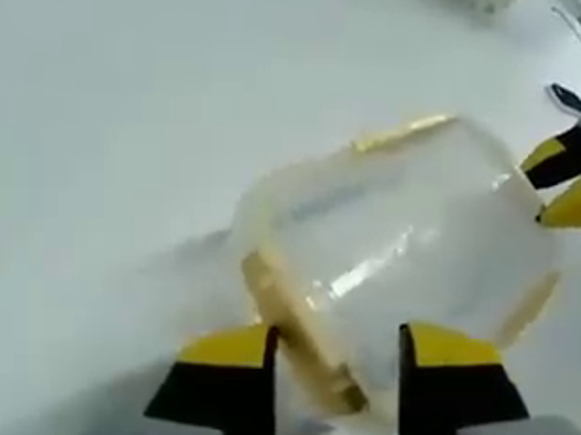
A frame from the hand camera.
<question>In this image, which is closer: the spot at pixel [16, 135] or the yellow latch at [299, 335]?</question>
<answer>yellow latch at [299, 335]</answer>
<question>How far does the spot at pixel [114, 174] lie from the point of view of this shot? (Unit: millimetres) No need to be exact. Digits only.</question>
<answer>189</answer>
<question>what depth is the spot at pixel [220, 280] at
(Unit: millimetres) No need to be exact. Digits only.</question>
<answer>192</answer>
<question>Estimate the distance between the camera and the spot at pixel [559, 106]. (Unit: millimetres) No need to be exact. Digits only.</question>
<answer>514</answer>
